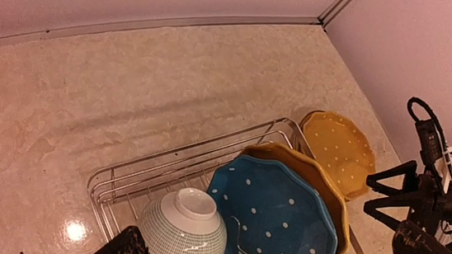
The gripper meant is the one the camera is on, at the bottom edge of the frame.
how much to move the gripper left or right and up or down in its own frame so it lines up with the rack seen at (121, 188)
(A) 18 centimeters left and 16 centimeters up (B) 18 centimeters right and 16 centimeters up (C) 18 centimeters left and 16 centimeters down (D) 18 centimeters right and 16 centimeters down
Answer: C
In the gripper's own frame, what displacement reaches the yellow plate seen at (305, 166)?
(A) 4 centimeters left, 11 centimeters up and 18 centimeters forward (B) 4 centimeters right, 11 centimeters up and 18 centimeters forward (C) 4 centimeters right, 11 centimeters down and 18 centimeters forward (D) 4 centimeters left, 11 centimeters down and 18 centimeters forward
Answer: C
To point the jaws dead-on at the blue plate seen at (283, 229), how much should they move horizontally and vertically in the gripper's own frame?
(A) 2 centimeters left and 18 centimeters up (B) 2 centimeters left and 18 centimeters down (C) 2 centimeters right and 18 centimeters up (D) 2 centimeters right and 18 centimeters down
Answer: D
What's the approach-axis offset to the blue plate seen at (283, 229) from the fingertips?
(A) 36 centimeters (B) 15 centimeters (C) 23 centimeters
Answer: B
